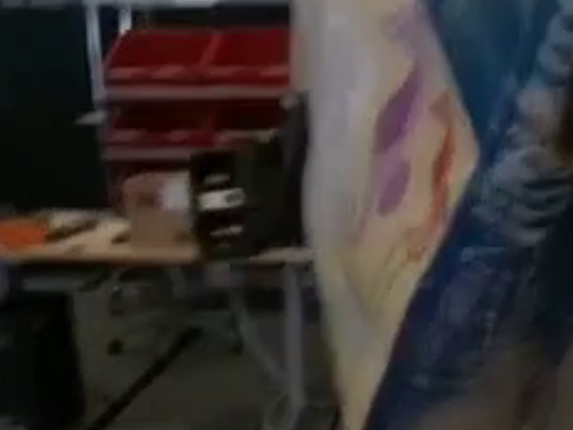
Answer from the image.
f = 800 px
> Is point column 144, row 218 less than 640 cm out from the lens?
Yep
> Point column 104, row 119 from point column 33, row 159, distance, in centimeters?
48.6 cm
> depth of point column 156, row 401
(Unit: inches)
138.3 in
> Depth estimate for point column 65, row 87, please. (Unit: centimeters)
479.0 cm
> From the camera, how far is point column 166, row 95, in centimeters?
451.9 cm
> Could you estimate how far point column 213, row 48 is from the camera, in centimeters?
464.5 cm
